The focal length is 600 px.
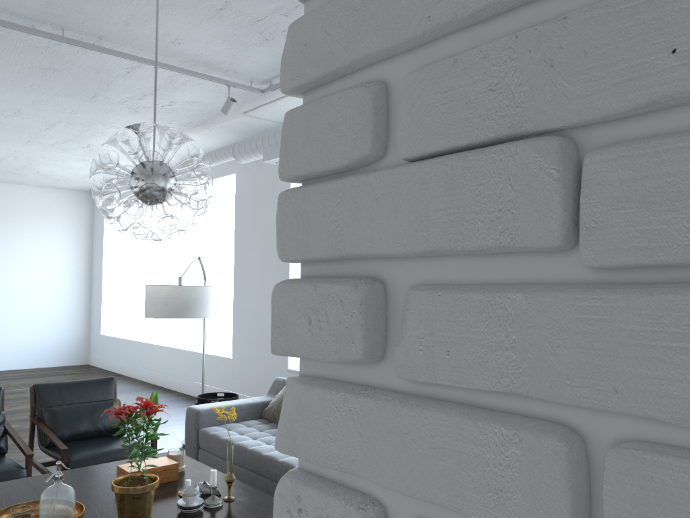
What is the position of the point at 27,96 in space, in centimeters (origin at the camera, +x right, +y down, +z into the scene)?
(-297, -152, 560)

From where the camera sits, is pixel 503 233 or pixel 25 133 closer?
pixel 503 233

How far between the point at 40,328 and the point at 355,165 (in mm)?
11608

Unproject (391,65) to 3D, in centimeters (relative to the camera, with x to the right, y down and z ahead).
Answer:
(3, -14, 43)

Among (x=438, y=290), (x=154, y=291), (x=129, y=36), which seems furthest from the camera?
(x=129, y=36)

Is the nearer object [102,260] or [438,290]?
[438,290]

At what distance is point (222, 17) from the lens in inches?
154

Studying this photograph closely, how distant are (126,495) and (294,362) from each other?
3874 mm

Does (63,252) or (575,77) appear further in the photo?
(63,252)

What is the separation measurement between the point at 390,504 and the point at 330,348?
0.38ft

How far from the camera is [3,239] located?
10293mm

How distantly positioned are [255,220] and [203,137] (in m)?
1.17

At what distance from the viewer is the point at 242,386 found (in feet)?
23.3

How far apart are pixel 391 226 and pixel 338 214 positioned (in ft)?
0.18

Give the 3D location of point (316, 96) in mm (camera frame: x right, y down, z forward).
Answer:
(-24, -136, 500)

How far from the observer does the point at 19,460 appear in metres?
4.99

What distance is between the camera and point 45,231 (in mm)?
10733

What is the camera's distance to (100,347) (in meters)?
10.8

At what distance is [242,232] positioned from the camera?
23.7ft

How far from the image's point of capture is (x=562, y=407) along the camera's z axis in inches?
12.7

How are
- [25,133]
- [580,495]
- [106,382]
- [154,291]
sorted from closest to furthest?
1. [580,495]
2. [154,291]
3. [106,382]
4. [25,133]

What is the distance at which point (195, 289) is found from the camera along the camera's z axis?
3.70 metres

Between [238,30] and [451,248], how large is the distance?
4.14m
